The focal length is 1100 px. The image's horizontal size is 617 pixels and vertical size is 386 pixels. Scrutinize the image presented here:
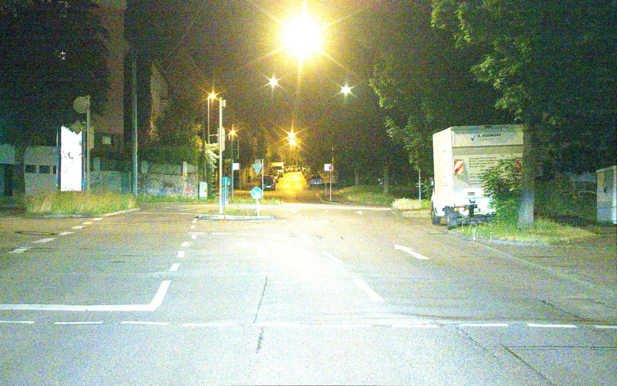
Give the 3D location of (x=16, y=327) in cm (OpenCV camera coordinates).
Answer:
(-295, 140, 1119)

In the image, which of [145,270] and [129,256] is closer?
[145,270]

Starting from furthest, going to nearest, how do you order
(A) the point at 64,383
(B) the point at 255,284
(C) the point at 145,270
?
(C) the point at 145,270
(B) the point at 255,284
(A) the point at 64,383

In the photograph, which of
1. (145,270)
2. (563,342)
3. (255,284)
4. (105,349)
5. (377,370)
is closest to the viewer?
(377,370)

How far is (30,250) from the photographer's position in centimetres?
2193

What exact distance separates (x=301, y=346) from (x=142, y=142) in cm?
5947

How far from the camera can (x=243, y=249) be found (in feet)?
75.3

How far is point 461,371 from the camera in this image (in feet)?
29.1

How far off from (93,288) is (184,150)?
58.5 meters

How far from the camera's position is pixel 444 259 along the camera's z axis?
21.5 m

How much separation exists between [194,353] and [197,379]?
1.32 metres

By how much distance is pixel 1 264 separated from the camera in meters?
18.7

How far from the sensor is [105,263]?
18973mm

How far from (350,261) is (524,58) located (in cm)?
1009

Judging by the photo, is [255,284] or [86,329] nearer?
[86,329]

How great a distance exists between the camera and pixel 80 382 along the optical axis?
26.8ft

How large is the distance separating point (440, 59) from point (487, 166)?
11.3 m

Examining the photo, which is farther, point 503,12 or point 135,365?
point 503,12

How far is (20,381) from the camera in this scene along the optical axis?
8239 millimetres

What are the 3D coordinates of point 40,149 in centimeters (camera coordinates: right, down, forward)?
(-1522, -227, 6298)

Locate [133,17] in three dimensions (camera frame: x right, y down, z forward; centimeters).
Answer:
(-1156, -1138, 7344)

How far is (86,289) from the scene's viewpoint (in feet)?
48.7

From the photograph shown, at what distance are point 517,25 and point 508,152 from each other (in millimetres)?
5617
